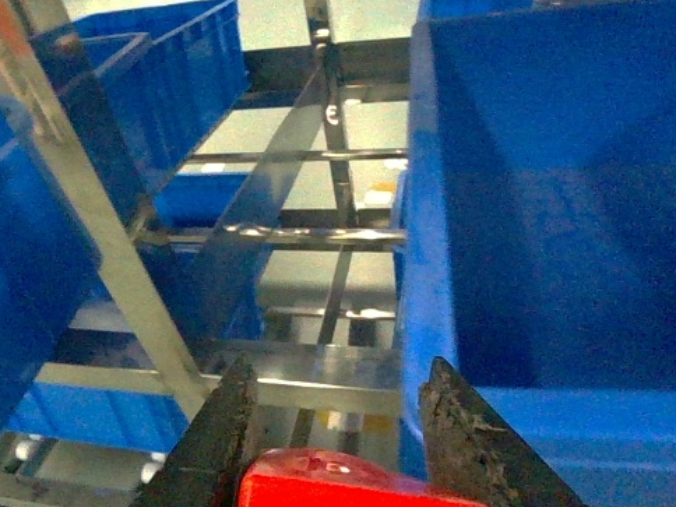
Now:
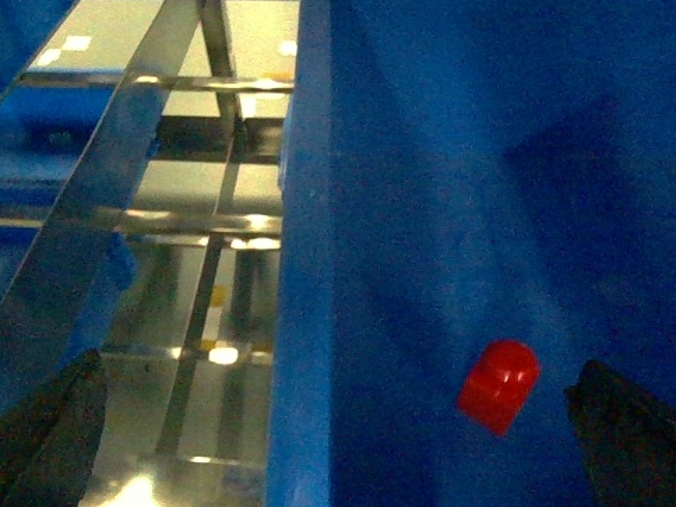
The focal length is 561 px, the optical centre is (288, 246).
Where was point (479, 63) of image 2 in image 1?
[550, 93]
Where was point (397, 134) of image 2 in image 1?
[491, 156]
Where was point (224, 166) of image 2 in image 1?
[337, 255]
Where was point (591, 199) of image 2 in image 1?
[660, 192]
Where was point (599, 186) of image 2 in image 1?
[667, 184]
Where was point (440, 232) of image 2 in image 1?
[531, 217]
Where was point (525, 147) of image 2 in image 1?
[599, 161]
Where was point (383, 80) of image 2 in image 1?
[476, 111]
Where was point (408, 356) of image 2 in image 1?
[510, 288]
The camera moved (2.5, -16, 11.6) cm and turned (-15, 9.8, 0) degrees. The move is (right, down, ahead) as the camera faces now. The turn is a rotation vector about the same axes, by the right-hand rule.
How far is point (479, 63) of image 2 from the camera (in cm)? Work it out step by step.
Match in image 1: (550, 93)
Lens distortion: small
Corrected for the turn = (550, 93) rotated by (15, -9.8, 0) degrees = (462, -65)
Disparity in y = -65 - 63 = -128 px
Pixels from centre = -65 - 246 = -311 px
Depth = (focal length * move down - pixels from centre * move ahead) / disparity = (561 * (-16) - (-311) * 11.6) / (-128) = (-8976 - (-3607.6)) / (-128) = -5368.4 / (-128) = 41.9 cm
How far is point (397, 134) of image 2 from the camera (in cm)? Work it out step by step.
Match in image 1: (491, 156)
Lens distortion: small
Corrected for the turn = (491, 156) rotated by (15, -9.8, 0) degrees = (399, 3)
Disparity in y = 3 - 134 = -131 px
Pixels from centre = 3 - 246 = -243 px
Depth = (focal length * move down - pixels from centre * move ahead) / disparity = (561 * (-16) - (-243) * 11.6) / (-131) = (-8976 - (-2818.8)) / (-131) = -6157.2 / (-131) = 47.0 cm
